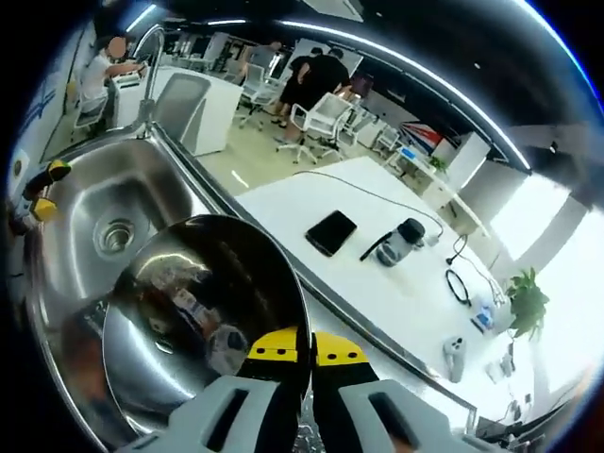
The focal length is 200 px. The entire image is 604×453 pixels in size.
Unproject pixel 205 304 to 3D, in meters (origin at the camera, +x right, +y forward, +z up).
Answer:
(-0.095, 0.153, -0.064)

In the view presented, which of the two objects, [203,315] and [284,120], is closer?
[203,315]

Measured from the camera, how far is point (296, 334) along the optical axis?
0.320 ft

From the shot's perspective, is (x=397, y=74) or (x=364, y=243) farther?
(x=397, y=74)

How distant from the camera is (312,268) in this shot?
37.1 cm

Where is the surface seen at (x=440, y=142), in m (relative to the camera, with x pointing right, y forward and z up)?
(3.417, 4.109, 2.407)

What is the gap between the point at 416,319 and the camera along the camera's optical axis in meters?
0.394

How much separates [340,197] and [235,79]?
3976 millimetres

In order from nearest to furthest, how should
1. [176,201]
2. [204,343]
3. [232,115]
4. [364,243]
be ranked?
[204,343], [176,201], [364,243], [232,115]

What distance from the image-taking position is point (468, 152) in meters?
3.573

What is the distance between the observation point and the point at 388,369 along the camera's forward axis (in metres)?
0.231

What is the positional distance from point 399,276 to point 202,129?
1881 mm

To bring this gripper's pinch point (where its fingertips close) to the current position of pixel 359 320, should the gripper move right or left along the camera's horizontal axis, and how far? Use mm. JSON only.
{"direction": "right", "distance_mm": 58}

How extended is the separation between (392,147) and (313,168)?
3.067 m

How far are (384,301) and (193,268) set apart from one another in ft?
1.215

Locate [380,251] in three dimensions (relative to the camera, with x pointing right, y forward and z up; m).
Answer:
(0.173, 0.479, -0.047)

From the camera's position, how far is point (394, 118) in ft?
14.307

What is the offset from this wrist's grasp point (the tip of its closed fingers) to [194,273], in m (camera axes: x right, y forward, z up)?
(-0.118, 0.031, 0.018)

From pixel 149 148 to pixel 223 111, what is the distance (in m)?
1.512

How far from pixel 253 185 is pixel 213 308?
1.762m

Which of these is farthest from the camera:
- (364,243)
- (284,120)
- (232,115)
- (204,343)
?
(284,120)

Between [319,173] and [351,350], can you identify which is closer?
[351,350]

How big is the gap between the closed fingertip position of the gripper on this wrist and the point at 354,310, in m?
0.169

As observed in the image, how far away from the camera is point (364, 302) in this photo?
367mm

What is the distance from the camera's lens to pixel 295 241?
1.319ft

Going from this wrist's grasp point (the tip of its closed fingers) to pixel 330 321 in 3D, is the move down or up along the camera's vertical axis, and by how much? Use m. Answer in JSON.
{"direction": "down", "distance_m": 0.068}

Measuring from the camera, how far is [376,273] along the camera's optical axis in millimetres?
443
